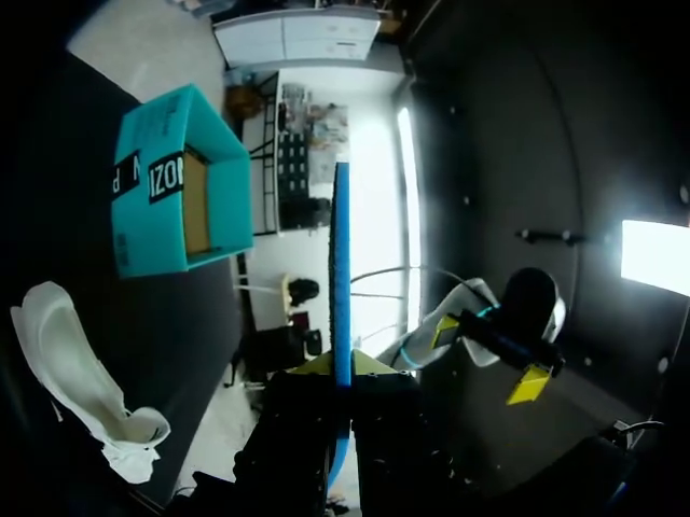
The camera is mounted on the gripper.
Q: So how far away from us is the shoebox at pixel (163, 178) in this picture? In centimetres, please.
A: 21.2
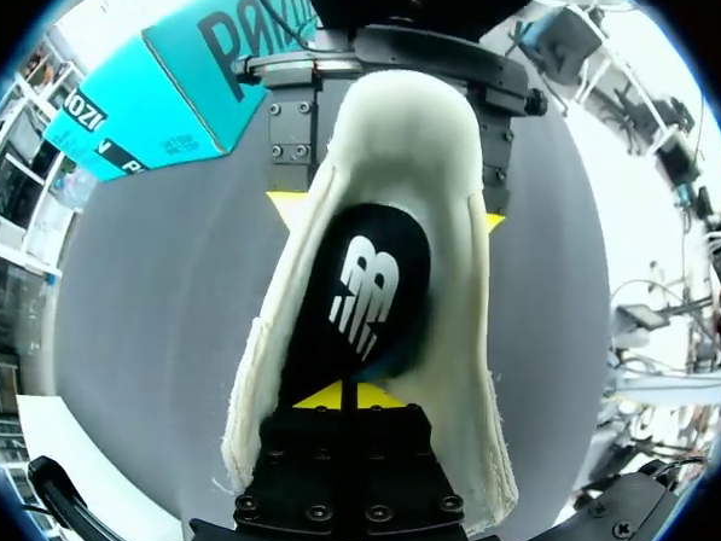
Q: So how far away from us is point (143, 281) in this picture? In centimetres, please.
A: 17.2
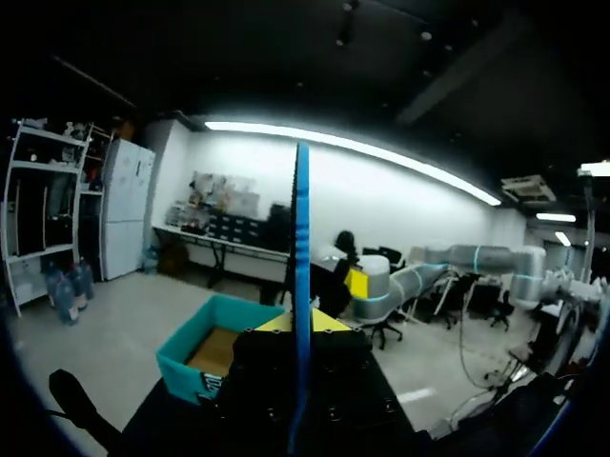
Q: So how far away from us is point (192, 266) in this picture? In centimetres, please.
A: 321.8
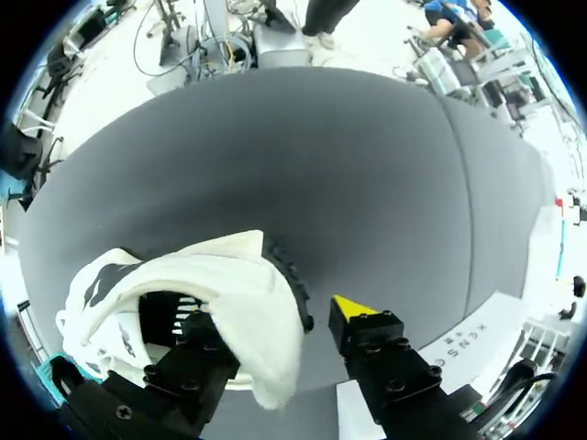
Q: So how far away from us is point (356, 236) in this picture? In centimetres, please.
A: 16.6
